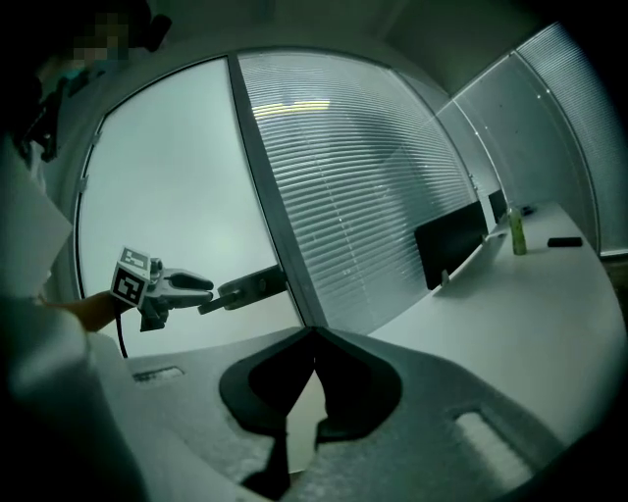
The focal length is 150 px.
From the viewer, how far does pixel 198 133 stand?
0.35m

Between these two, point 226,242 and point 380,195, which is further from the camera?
point 380,195

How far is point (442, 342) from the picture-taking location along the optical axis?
247 millimetres

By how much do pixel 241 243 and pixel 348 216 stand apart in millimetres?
322

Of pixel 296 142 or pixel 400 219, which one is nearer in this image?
pixel 296 142

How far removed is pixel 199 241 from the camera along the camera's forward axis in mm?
344

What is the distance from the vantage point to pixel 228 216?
14.55 inches

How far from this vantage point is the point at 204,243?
0.35 m

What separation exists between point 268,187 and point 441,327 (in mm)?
587

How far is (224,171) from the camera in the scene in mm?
373

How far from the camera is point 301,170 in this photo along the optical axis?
421 millimetres

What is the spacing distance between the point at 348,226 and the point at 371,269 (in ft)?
0.49

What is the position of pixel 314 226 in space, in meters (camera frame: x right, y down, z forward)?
(-0.005, -0.066, 0.415)

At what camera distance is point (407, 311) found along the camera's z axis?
0.43 metres

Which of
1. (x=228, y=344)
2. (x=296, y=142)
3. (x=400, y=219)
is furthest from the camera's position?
(x=400, y=219)

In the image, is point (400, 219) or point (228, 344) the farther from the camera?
point (400, 219)

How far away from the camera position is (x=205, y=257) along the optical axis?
346mm

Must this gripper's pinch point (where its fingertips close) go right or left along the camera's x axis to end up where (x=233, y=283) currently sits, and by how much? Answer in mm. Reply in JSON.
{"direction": "left", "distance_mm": 195}

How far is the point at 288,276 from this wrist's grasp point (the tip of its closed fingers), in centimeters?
26.5

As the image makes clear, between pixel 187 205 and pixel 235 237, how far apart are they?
0.18m

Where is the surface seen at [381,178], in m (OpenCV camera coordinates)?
(0.240, -0.264, 0.492)

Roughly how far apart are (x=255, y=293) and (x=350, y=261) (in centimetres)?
27.6

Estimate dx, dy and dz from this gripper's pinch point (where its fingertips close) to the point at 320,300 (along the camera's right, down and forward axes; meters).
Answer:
(0.018, 0.085, 0.286)

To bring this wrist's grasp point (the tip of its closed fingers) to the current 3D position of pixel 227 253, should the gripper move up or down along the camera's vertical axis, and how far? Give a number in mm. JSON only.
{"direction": "up", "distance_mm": 44}

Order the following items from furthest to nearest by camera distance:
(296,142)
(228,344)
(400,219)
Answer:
1. (400,219)
2. (296,142)
3. (228,344)

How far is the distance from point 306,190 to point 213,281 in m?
0.37

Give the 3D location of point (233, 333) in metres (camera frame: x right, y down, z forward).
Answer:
(-0.229, 0.231, 0.345)
